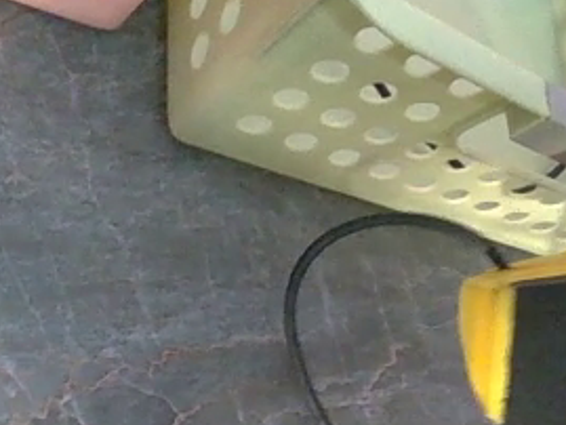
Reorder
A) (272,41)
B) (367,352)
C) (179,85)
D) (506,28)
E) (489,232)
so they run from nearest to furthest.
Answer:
(272,41)
(179,85)
(367,352)
(489,232)
(506,28)

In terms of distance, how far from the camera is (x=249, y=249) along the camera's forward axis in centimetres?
23.4

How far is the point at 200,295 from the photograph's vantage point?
21.9 centimetres

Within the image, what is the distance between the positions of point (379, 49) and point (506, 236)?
0.414 feet

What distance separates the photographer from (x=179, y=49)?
0.226m

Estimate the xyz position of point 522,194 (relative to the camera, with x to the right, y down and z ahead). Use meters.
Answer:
(0.072, -0.006, 0.245)

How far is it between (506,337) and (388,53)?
6.6cm

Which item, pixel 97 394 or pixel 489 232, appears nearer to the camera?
pixel 97 394

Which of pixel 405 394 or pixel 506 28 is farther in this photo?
pixel 506 28

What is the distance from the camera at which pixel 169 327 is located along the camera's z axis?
21.0 cm

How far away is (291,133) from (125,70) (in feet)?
0.161

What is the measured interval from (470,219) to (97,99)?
120 millimetres

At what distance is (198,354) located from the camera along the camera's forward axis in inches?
8.34

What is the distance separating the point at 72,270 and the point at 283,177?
7.3 centimetres

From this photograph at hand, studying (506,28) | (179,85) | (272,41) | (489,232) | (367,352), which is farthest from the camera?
(506,28)

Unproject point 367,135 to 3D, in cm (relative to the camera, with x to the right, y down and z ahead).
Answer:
(2.2, -2.0, 21.6)

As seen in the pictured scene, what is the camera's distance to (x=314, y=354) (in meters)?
0.232

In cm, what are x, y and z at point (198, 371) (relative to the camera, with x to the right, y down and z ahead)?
(-2.1, 4.0, 21.0)

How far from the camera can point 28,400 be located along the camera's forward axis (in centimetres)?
18.4

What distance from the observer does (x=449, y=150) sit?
0.220 metres

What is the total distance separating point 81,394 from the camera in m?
0.191

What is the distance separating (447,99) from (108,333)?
9.7cm
